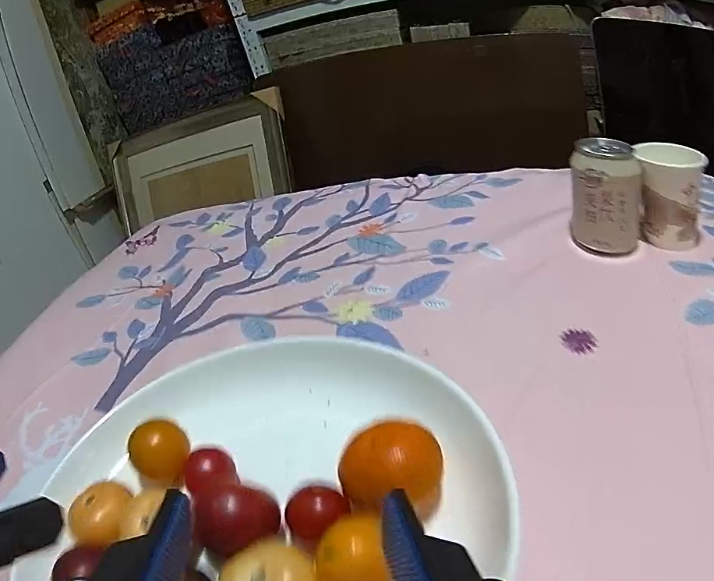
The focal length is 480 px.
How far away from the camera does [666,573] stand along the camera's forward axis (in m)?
0.154

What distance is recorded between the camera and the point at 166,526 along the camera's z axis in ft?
0.298

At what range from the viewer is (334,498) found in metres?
0.194

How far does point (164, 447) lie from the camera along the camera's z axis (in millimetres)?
236

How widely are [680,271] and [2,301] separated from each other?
1557 mm

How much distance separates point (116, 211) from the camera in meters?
1.598

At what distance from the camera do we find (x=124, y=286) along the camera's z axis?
1.743 feet

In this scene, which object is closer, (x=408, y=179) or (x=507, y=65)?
(x=408, y=179)

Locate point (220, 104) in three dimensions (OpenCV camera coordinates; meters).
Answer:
(-0.400, -0.593, 1.382)

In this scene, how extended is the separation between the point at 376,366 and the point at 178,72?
1.518m

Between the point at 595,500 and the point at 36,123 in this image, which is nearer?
the point at 595,500

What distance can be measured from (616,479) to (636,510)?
0.021 m

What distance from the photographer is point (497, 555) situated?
15.9 centimetres

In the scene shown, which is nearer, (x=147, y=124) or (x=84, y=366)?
(x=84, y=366)

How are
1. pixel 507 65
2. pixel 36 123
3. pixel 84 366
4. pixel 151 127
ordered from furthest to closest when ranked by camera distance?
1. pixel 151 127
2. pixel 36 123
3. pixel 507 65
4. pixel 84 366

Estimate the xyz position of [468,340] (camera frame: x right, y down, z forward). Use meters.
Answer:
(0.077, 0.032, 0.325)

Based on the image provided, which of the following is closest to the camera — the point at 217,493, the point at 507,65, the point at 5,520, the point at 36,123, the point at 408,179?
the point at 5,520

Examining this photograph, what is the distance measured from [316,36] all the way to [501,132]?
574 millimetres

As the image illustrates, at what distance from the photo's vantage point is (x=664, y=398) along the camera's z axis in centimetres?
24.1

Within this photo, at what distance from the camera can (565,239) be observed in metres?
0.420

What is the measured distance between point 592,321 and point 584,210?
0.119 m

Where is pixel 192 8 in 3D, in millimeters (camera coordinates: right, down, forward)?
(-563, -1112, 1534)

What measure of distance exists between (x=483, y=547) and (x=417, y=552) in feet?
0.332
